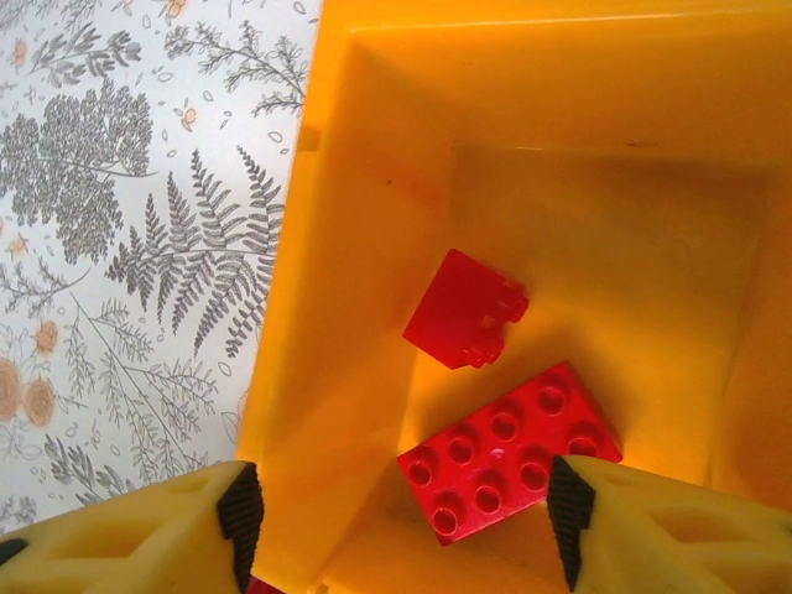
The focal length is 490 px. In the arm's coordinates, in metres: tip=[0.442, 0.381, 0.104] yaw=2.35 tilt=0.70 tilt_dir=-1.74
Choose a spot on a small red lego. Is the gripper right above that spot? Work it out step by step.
Small red lego: at (477, 473)
Going straight down, the gripper lands at: (493, 430)
Gap right in the image ≈ -0.007 m
Gap up in the image ≈ -0.014 m
Image right, in the arm's axes = (cos(yaw), sin(yaw)) = (cos(2.35), sin(2.35)) = (-0.703, 0.711)
Image up, in the arm's axes = (-sin(yaw), cos(yaw)) = (-0.711, -0.703)
Move = gap right · image right + gap up · image up = -0.007 · (-0.703, 0.711) + (-0.014) · (-0.711, -0.703) = (0.015, 0.005) m
New position = tip + move = (0.442, 0.381) + (0.015, 0.005) = (0.457, 0.386) m
Distance to move = √(0.015² + 0.005²) = 0.016 m
Lined up (within 0.02 m)? 0.016 < 0.02, so yes
